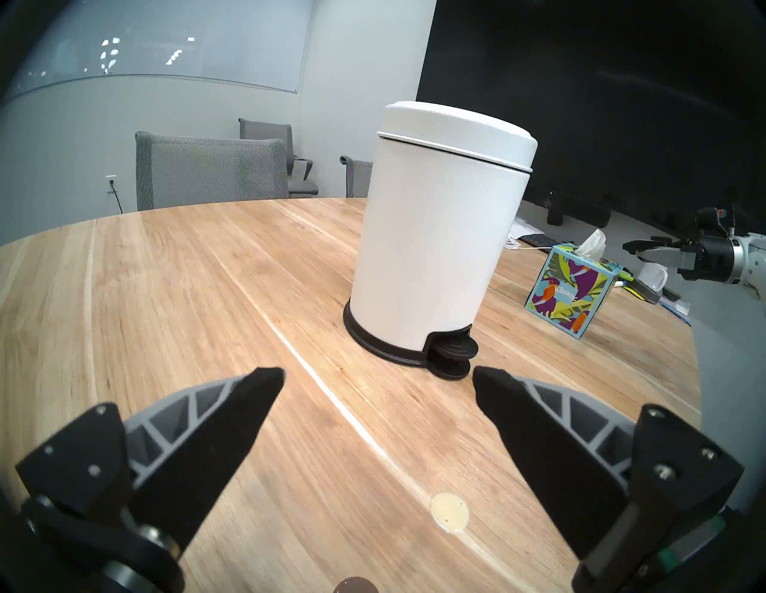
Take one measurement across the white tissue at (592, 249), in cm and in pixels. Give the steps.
Real size ~ 4.8 cm
Opposite edges: (584, 257), (605, 237)
Size in pixels = sqrt((605 - 584)**2 + (257 - 237)**2) = 29 px
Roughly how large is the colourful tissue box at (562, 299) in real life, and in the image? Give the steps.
Real size ~ 12.9 cm
Opposite edges: (549, 322), (586, 258)
Size in pixels = sqrt((586 - 549)**2 + (322 - 258)**2) = 74 px
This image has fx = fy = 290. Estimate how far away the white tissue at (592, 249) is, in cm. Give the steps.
Distance = focal length * real size / size in pixels = 290 * 4.8 / 29 = 48.0 cm
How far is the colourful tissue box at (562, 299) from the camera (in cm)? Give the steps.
Distance = focal length * real size / size in pixels = 290 * 12.9 / 74 = 50.6 cm
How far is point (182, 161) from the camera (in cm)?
73.3
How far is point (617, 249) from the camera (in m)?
1.035
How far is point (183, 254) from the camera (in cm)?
46.9
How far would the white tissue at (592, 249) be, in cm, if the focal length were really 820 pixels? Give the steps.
Distance = focal length * real size / size in pixels = 820 * 4.8 / 29 = 135.7 cm
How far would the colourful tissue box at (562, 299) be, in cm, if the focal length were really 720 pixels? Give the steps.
Distance = focal length * real size / size in pixels = 720 * 12.9 / 74 = 125.5 cm
